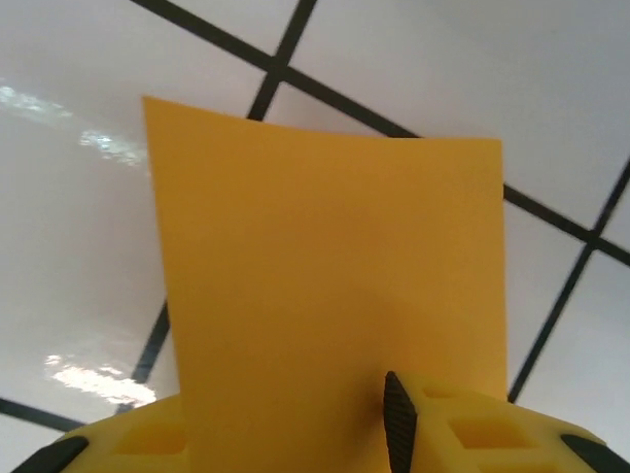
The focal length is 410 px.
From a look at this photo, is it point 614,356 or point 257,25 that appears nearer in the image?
point 257,25

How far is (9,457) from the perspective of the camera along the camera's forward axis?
9.7cm

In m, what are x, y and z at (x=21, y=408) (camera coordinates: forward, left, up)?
(0.096, 0.071, -0.042)

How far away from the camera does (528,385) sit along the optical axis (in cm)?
12.0

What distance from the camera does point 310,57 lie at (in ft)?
0.317

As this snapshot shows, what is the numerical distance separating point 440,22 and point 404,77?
1.6 cm

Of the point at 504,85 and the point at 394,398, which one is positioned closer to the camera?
the point at 394,398

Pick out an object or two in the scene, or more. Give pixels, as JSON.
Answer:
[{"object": "paper", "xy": [333, 292]}]

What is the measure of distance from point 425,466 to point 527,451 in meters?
0.016

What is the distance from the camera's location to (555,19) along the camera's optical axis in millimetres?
106

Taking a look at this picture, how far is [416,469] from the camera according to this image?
7.1 centimetres

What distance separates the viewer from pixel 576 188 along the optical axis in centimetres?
11.3

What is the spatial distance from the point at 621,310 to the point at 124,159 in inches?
5.70

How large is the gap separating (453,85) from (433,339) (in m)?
0.066

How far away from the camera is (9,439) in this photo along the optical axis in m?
0.096

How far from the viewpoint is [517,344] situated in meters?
0.117

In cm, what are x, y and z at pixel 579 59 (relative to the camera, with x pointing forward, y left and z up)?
(10.8, -7.0, 4.7)
